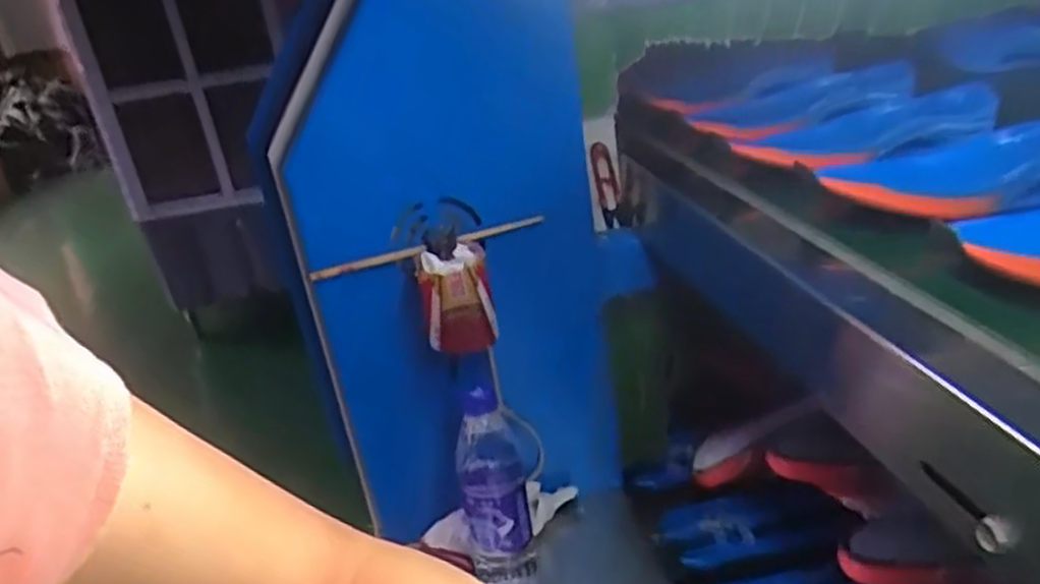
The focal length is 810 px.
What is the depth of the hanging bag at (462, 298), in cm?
74.9
